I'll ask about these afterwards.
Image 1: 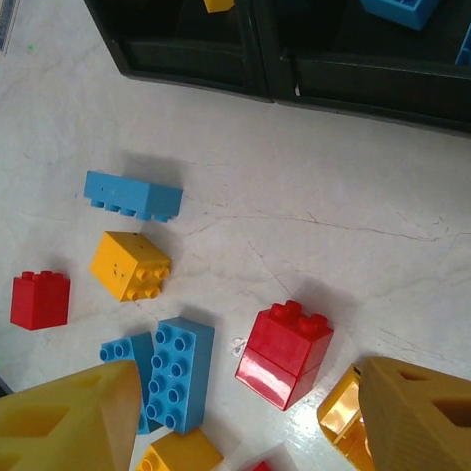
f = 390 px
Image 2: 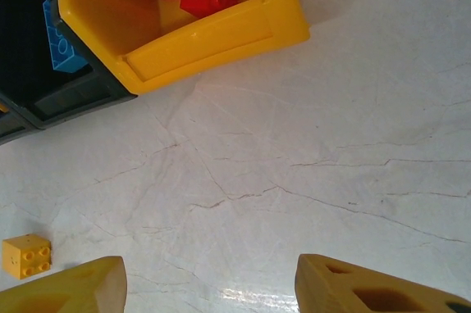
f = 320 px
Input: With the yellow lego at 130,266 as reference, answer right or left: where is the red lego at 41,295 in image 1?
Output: Left
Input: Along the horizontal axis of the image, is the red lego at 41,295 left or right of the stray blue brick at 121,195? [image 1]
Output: Left
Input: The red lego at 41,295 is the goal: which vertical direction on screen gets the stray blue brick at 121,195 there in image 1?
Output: Down
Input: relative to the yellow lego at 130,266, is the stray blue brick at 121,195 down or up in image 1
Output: Up
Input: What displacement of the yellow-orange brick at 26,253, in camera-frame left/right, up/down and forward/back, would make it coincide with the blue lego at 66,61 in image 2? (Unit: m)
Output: 0.062 m right, then 0.176 m up, then 0.050 m back
